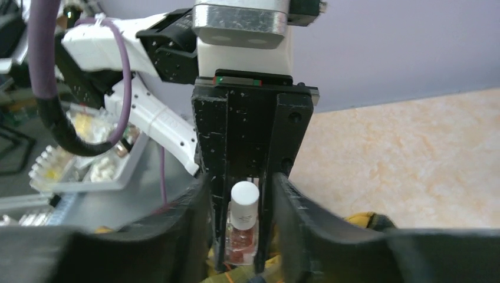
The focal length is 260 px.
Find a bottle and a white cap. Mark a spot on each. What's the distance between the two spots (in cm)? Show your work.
Bottle: pixel (242, 234), depth ≈ 15.6 cm
White cap: pixel (245, 194), depth ≈ 13.9 cm
Offset across the image ≈ 2.8 cm
Depth offset = 15.6 − 13.9 = 1.7 cm
Total distance = √(offset across the image² + depth offset²) = √(2.8² + 1.7²) = 3.3 cm
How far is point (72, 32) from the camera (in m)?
0.346
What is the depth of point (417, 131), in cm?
56.5
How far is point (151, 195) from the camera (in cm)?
60.6
